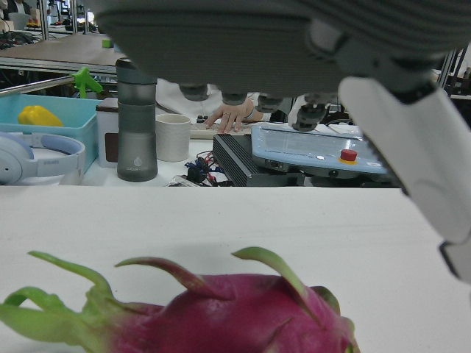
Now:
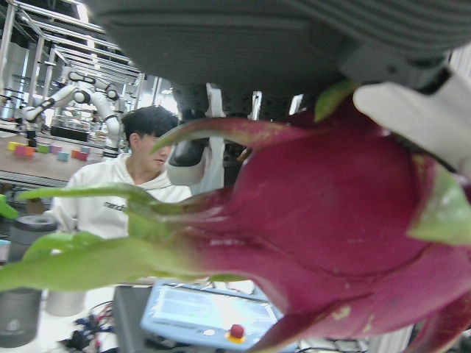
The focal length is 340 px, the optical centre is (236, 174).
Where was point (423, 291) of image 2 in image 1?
out of view
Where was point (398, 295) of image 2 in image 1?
out of view
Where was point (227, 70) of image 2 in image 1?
on the gripper
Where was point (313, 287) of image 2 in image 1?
out of view
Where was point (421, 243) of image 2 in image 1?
out of view
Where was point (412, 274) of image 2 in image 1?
out of view
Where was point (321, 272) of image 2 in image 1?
out of view
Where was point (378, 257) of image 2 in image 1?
out of view
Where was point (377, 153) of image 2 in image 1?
out of view
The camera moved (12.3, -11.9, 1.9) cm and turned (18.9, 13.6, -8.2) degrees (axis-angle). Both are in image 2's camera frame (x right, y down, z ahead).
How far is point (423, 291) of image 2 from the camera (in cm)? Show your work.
Same point in image 1: out of view, so can't triangulate
Depth by eye ≈ 9.9 cm
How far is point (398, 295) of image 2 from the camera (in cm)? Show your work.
Same point in image 1: out of view, so can't triangulate
Depth by eye ≈ 9.9 cm
